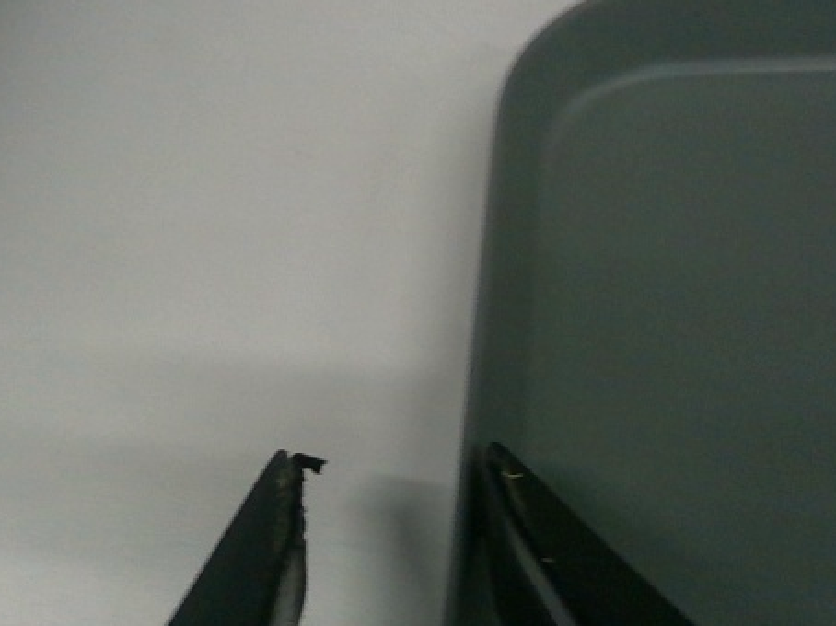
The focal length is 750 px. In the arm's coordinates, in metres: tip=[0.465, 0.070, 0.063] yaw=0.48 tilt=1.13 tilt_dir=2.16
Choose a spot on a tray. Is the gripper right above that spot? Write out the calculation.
Tray: pixel (708, 312)
Spot straight below the gripper: (403, 516)
Offset right in the image: about 0.051 m
Offset up in the image: about 0.025 m
Image right, in the arm's axes = (cos(yaw), sin(yaw)) = (cos(0.48), sin(0.48)) = (0.887, 0.462)
Image up, in the arm's axes = (-sin(yaw), cos(yaw)) = (-0.462, 0.887)
Move = offset right * image right + offset up * image up = 0.051 * (0.887, 0.462) + 0.025 * (-0.462, 0.887) = (0.034, 0.046) m
Goal = tip + move = (0.465, 0.070) + (0.034, 0.046) = (0.499, 0.116) m
Length of the move = sqrt(0.034^2 + 0.046^2) = 0.057 m
Lined up (within 0.02 m)? 0.057 >= 0.02, so no
